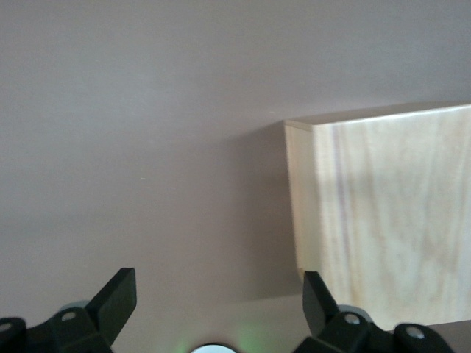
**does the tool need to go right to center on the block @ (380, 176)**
yes

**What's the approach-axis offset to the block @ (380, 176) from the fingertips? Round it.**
about 24 centimetres

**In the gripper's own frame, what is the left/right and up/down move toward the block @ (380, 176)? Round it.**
21 centimetres right / 5 centimetres up

